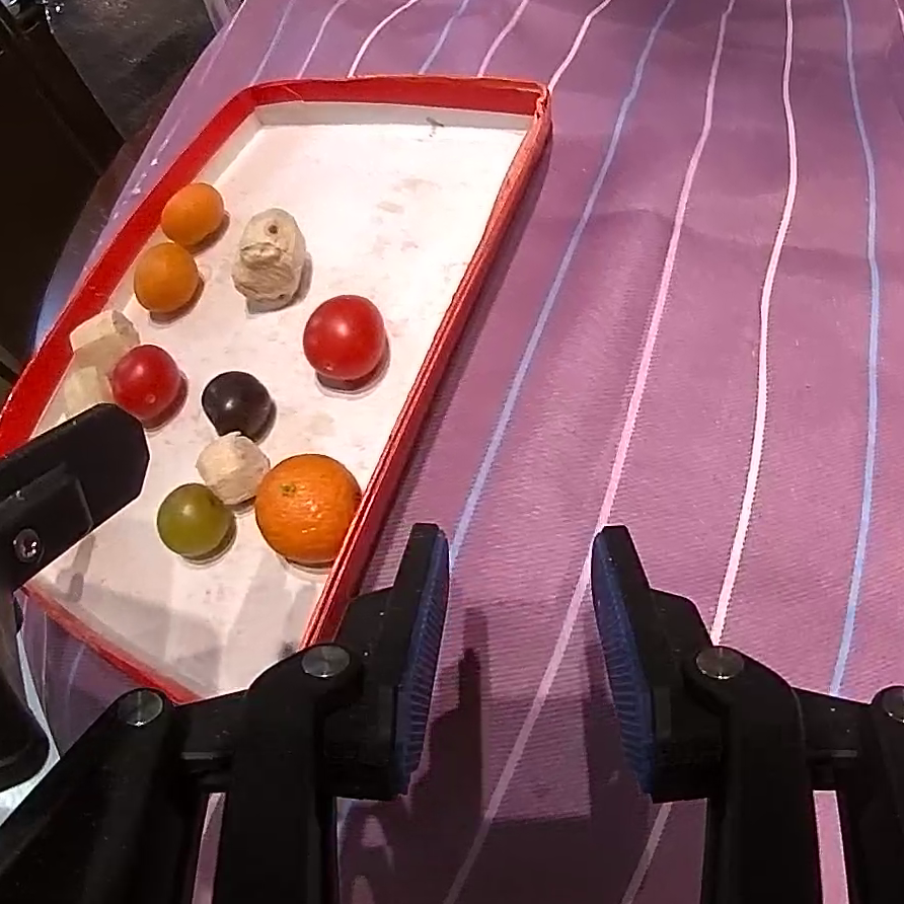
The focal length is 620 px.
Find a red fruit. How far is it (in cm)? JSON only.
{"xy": [346, 337], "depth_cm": 21.9}
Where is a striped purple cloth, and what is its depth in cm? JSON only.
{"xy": [875, 297], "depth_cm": 22.3}
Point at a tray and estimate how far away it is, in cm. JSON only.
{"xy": [401, 182], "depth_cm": 29.6}
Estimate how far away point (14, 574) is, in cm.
6.4
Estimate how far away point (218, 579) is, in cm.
19.9
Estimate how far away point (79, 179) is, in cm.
93.0
